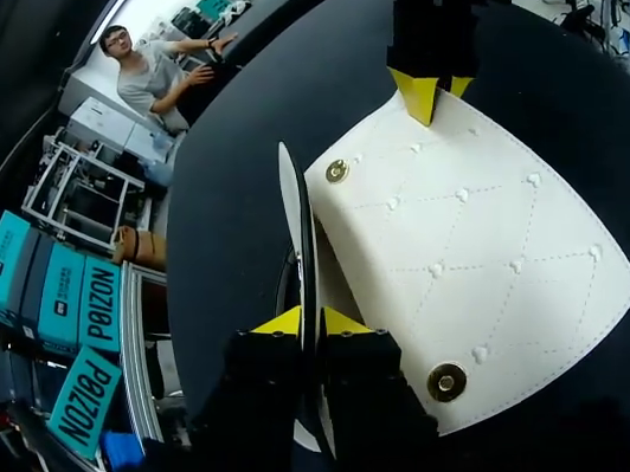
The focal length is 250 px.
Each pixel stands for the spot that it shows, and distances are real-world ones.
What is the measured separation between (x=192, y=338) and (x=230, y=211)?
0.605ft

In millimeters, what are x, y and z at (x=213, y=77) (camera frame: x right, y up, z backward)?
(-517, 800, -1013)

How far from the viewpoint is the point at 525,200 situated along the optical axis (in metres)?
0.086

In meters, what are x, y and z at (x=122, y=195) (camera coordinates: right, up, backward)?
(-2.576, 0.496, -2.600)

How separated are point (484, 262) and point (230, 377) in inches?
4.44

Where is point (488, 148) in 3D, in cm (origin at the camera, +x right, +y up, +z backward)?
(9.3, 4.5, -10.4)

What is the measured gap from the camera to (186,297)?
1.079 feet

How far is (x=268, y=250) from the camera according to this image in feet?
0.819

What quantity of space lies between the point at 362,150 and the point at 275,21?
35.38 inches

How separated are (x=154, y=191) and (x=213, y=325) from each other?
140.70 inches

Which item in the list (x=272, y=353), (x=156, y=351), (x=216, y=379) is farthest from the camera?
(x=156, y=351)

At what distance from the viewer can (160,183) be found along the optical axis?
2.871 meters

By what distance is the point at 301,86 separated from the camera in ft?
1.031

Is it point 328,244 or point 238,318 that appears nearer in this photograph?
point 328,244

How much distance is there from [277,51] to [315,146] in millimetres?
355

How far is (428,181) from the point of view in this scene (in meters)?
0.130

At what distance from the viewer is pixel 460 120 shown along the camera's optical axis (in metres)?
0.119

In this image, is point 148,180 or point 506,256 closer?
point 506,256

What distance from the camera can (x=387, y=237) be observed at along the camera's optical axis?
142mm

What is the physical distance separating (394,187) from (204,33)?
470.9cm

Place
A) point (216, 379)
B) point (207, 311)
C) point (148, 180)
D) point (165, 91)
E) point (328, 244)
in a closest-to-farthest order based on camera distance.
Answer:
point (328, 244)
point (216, 379)
point (207, 311)
point (165, 91)
point (148, 180)

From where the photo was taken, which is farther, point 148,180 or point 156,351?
point 148,180

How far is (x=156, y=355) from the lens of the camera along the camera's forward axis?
885 mm
